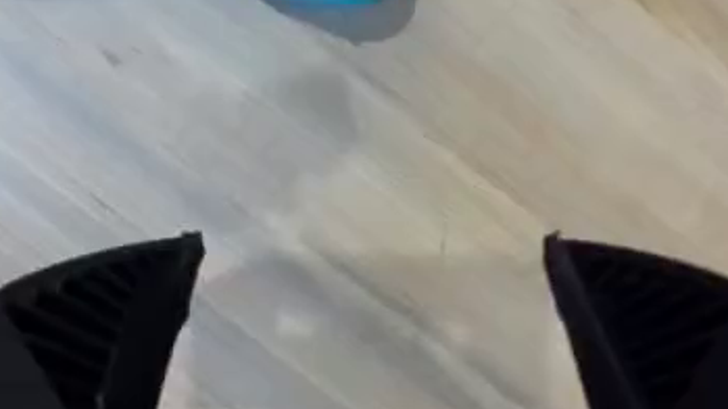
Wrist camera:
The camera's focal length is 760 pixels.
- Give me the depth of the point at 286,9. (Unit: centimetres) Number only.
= 41.3
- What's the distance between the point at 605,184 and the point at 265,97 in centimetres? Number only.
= 19.9
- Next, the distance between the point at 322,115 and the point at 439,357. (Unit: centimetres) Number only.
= 14.8
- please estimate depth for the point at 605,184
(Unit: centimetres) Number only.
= 43.7
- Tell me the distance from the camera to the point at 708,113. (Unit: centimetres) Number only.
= 44.5
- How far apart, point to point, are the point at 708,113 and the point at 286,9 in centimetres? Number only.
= 25.1
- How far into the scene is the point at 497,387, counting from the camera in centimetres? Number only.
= 42.9
